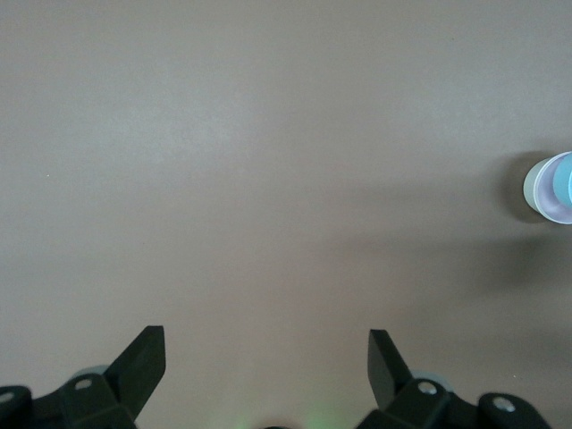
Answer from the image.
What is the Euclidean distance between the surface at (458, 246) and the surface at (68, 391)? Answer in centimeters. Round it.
Roughly 63 cm.
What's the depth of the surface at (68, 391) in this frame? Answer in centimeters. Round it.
Roughly 10 cm.
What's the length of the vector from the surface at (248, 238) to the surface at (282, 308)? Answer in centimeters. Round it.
Roughly 15 cm.
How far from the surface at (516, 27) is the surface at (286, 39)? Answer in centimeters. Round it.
Roughly 37 cm.
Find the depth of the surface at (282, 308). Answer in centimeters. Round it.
Roughly 64 cm.
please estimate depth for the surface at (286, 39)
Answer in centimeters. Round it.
Roughly 57 cm.
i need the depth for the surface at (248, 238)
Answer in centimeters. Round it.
Roughly 62 cm.
